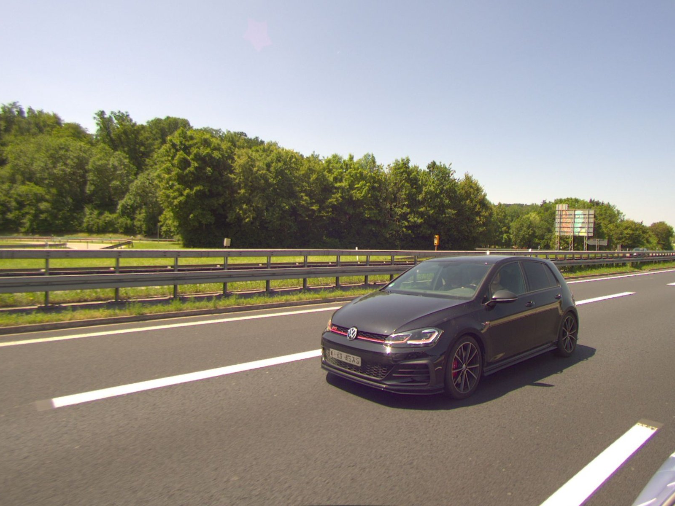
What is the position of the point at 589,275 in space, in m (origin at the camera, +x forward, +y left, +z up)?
(25.45, -15.56, -1.30)

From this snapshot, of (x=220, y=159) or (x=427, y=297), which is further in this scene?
(x=220, y=159)

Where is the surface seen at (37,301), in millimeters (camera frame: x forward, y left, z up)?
(9378, 6570, -1017)

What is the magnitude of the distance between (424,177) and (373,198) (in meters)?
7.71

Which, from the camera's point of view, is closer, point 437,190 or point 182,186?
point 182,186

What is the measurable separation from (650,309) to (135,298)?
12.9m

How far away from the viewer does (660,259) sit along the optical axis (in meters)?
40.6

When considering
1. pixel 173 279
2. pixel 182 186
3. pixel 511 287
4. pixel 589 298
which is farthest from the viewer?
pixel 182 186

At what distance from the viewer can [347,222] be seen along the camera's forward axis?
54417 mm

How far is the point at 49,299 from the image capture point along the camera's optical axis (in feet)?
31.3

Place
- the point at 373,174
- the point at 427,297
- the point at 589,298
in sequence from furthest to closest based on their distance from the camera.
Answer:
the point at 373,174
the point at 589,298
the point at 427,297

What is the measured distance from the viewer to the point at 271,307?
11.3m

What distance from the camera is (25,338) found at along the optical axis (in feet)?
23.6

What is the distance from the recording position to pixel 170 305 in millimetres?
9952

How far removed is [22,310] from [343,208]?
144 ft

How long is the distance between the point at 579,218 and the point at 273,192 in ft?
167

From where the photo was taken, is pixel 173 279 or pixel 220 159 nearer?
pixel 173 279

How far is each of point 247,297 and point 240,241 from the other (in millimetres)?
36027

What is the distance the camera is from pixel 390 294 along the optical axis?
5.51 m

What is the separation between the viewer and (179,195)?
1727 inches

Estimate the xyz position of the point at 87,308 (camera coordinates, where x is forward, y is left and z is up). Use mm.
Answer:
(9299, 5444, -1160)

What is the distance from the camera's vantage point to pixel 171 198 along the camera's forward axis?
1706 inches

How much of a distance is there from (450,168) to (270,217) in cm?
2578
